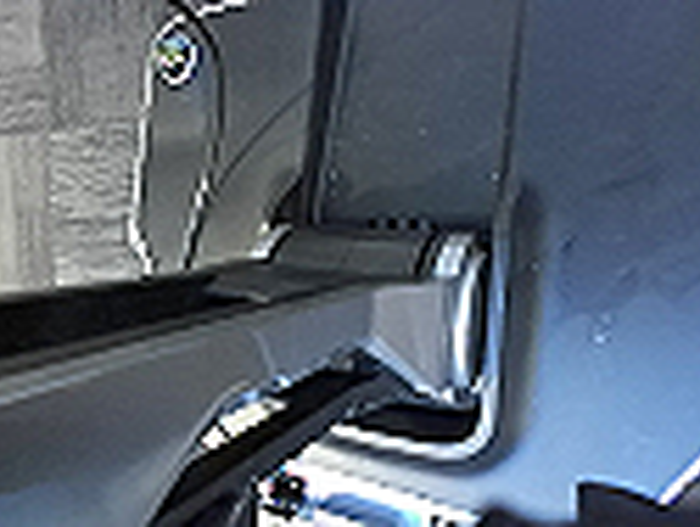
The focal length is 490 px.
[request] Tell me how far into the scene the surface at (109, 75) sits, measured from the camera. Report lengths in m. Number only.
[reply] 0.963
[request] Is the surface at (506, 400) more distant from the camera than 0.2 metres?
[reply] yes
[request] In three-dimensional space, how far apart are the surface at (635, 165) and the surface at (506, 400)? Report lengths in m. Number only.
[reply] 0.201
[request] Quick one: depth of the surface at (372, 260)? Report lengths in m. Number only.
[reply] 0.356
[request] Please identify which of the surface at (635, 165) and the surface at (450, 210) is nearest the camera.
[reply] surface at (635, 165)
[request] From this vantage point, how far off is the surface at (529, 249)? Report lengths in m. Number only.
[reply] 0.388
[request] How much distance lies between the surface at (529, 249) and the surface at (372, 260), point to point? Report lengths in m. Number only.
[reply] 0.129
